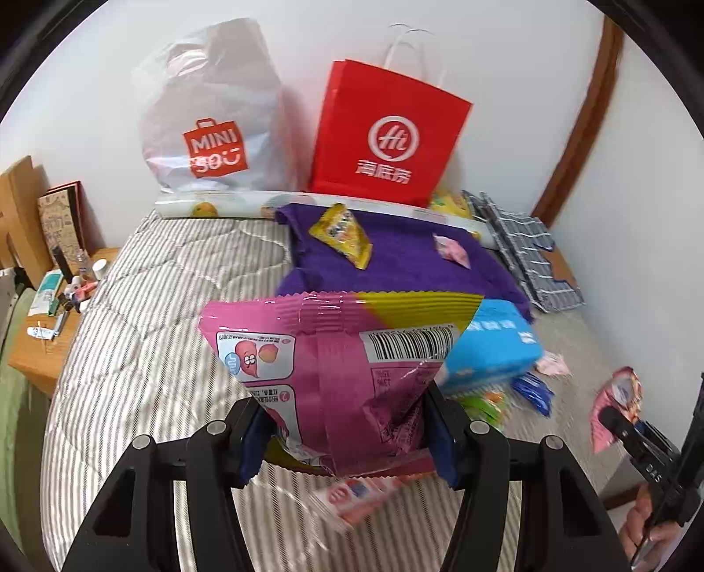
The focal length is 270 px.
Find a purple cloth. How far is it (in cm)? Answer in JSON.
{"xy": [407, 263], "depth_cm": 38.9}
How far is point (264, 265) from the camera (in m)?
0.320
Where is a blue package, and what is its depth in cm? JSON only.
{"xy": [497, 346], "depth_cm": 22.6}
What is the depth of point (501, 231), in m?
0.481
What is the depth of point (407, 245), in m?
0.424
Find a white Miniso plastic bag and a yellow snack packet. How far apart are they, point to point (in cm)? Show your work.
White Miniso plastic bag: pixel (209, 94), depth ≈ 23.1 cm
Yellow snack packet: pixel (338, 229), depth ≈ 33.9 cm
Difference across the image ≈ 23.8 cm
Depth difference = 33.9 − 23.1 = 10.8 cm
Straight-line distance = √(difference across the image² + depth difference²) = √(23.8² + 10.8²) = 26.1 cm
